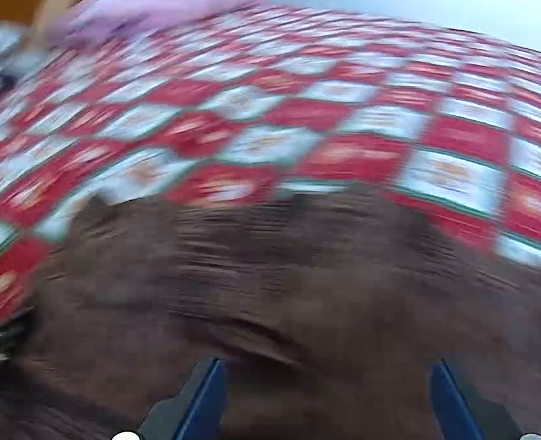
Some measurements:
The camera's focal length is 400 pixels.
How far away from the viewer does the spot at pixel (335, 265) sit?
About 23.2 centimetres.

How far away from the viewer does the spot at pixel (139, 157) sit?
About 40.4 centimetres.

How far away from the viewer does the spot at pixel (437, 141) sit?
About 38.5 centimetres.

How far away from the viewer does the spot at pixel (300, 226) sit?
About 26.8 centimetres.

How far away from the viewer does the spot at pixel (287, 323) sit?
About 20.1 centimetres.

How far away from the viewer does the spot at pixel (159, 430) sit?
About 7.5 centimetres.

